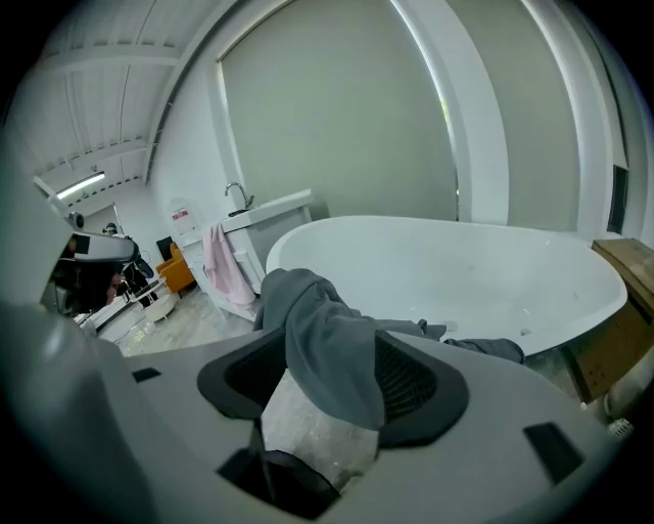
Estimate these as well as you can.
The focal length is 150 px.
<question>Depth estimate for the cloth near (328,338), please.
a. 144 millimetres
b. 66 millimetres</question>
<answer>a. 144 millimetres</answer>
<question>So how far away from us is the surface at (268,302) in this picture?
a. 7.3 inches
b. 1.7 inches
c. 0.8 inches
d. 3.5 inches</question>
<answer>a. 7.3 inches</answer>
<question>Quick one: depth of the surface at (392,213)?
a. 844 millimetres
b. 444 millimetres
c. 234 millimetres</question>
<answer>a. 844 millimetres</answer>
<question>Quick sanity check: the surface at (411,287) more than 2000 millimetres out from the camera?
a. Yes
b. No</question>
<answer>b. No</answer>
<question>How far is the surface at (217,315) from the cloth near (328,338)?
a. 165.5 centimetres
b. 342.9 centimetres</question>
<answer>a. 165.5 centimetres</answer>
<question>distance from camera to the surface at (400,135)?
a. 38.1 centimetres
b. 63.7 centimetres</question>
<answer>b. 63.7 centimetres</answer>
